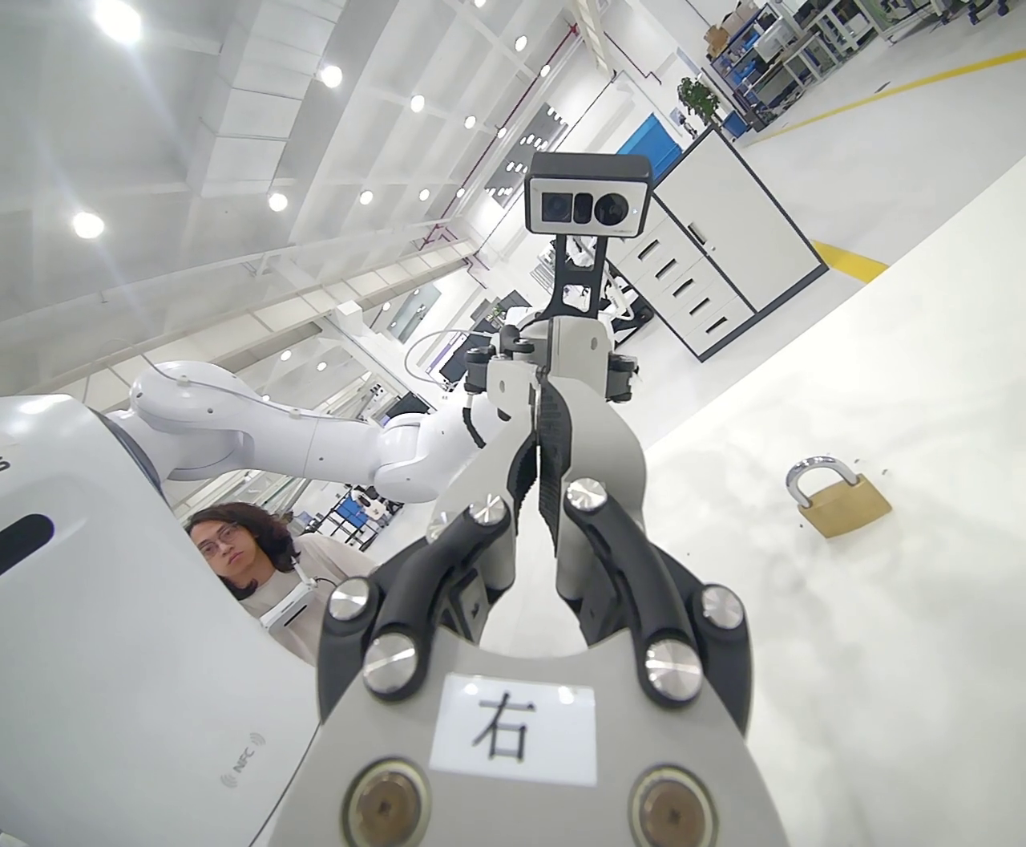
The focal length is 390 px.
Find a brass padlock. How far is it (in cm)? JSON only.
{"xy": [850, 504], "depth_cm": 23.3}
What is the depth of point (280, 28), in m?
2.617
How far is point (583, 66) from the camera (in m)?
5.113
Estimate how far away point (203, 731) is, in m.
0.260
